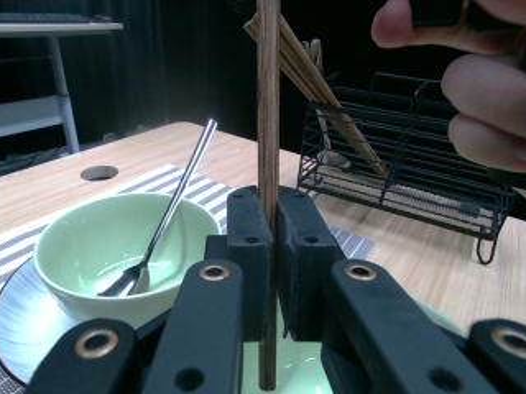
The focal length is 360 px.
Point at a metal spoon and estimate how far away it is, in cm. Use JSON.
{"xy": [132, 283], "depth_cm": 25.5}
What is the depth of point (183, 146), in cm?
58.4
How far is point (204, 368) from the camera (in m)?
0.05
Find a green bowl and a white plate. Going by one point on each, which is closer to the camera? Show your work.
Green bowl: pixel (92, 242), depth ≈ 27.5 cm
White plate: pixel (30, 324), depth ≈ 24.9 cm
Depths: 24.9 < 27.5
Closer to the camera: white plate
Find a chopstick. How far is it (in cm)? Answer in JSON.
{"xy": [298, 68], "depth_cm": 34.5}
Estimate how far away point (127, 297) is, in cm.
19.2
